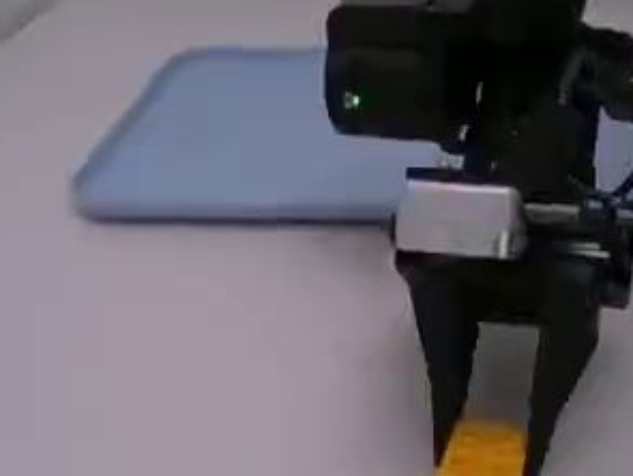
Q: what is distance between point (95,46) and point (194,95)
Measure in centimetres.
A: Straight line: 17.2 centimetres.
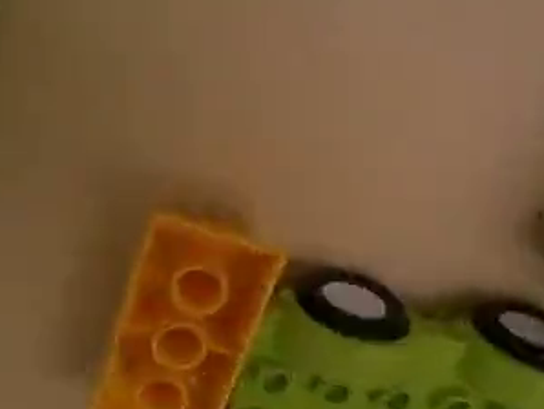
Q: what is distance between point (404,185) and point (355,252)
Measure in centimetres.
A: Straight line: 2.2 centimetres.
